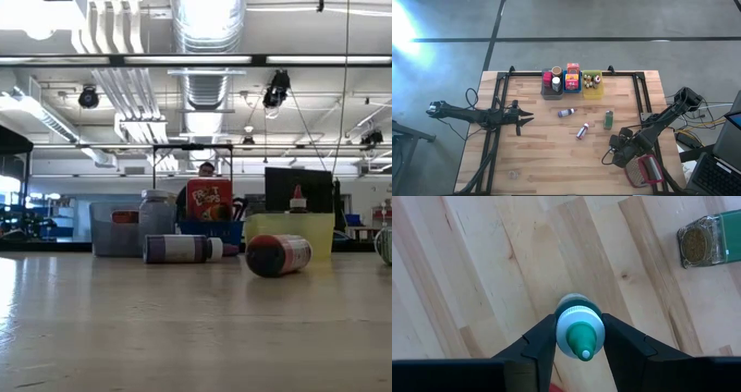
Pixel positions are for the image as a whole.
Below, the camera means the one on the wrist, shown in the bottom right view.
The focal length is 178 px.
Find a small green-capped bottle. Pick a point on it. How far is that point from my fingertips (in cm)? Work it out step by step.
Where the fingertips would meet: pixel (582, 323), depth ≈ 10.9 cm
Small green-capped bottle: pixel (579, 331), depth ≈ 8.7 cm
Ahead = object depth - fingertip depth = 8.7 - 10.9 = -2.2 cm
Right of the fingertips ≈ -0.4 cm
Down from the fingertips ≈ 0.0 cm
Total distance = √(ahead² + right² + down²) = √((-2.2)² + (-0.4)² + 0.0²) = 2.2 cm
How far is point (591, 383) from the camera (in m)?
0.194
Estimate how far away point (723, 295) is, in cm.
18.4
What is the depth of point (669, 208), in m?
0.180
